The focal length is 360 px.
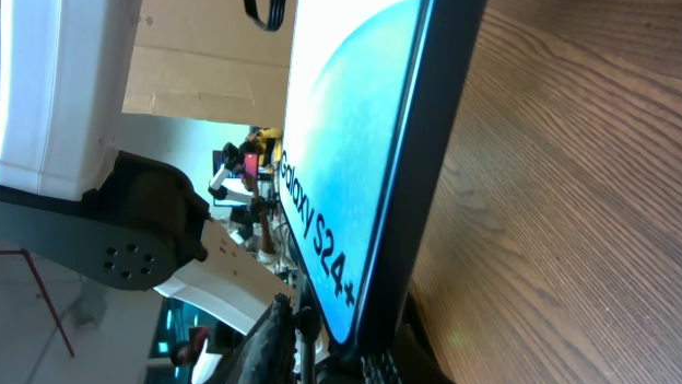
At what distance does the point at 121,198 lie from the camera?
0.252m

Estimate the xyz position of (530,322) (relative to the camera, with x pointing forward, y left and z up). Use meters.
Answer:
(0.295, -0.158, -0.109)

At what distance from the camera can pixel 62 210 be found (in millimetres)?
224

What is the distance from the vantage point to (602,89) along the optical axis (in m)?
0.245

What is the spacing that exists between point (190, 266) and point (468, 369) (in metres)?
0.297

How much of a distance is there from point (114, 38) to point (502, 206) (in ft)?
1.079

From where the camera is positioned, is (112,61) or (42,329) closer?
(112,61)

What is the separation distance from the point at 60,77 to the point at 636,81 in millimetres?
344

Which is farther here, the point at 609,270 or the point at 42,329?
the point at 42,329

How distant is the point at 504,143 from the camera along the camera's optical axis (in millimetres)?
338

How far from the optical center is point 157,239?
0.245 meters

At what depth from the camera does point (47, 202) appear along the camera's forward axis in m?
0.222

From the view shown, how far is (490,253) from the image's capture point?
34.9 cm

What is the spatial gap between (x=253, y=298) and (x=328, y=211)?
283mm

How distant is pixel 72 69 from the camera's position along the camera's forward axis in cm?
19.2

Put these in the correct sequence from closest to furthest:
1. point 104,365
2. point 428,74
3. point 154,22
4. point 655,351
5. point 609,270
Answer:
point 428,74
point 655,351
point 609,270
point 154,22
point 104,365

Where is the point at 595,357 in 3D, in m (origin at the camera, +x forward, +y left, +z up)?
(0.241, -0.173, -0.113)

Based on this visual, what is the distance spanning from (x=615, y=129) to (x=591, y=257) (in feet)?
0.291

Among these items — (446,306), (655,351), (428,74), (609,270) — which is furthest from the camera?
(446,306)

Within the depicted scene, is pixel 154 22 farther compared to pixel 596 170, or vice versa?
pixel 154 22

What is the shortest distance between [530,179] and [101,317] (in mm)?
5048

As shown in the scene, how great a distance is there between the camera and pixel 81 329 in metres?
4.039

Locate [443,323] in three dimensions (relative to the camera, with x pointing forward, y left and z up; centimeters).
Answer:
(42.3, -12.2, -15.6)
